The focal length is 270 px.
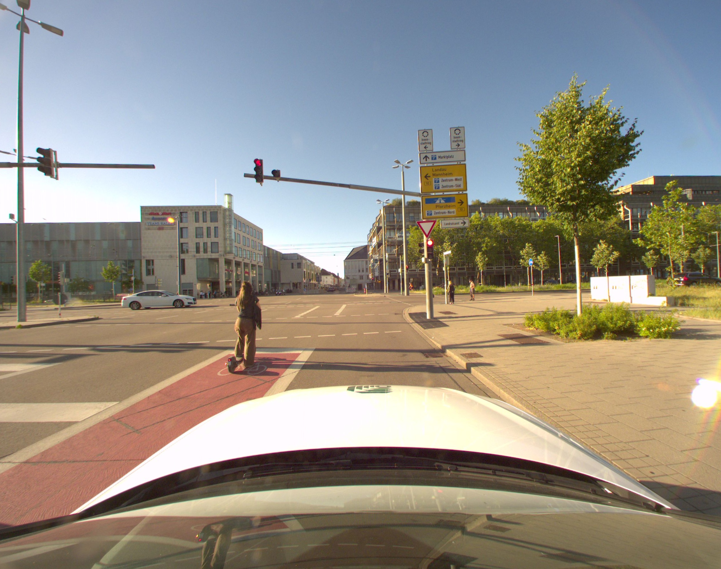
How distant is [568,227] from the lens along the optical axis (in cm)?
732

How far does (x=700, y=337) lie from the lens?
559 centimetres

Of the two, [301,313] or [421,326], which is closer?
[421,326]

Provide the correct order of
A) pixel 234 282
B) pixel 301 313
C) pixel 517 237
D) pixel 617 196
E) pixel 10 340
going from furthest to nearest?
pixel 234 282 > pixel 517 237 > pixel 301 313 > pixel 10 340 > pixel 617 196

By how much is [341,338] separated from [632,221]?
92738mm

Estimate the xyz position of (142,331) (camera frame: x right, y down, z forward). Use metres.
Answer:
(-7.78, 1.68, 9.41)

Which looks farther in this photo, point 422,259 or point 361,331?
point 422,259

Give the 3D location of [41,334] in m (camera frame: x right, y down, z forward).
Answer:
(-10.90, 1.71, 9.06)

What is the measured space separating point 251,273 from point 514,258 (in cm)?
6917

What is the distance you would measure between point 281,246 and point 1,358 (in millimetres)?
28762

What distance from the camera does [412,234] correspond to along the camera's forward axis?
5947 cm

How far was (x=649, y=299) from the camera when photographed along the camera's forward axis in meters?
13.2

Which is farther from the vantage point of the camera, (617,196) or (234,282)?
(234,282)

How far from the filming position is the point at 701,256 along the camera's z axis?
45.9 meters

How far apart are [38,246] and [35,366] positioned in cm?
8430

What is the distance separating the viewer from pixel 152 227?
60.5 m

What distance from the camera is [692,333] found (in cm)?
599

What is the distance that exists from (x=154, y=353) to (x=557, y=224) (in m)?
10.8

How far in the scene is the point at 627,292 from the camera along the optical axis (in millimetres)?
14210

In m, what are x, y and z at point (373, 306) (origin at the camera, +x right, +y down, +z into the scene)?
(0.52, 1.57, 17.87)

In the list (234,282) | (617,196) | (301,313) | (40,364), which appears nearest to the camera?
(40,364)

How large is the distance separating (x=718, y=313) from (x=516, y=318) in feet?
16.6

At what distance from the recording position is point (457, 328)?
8463 millimetres
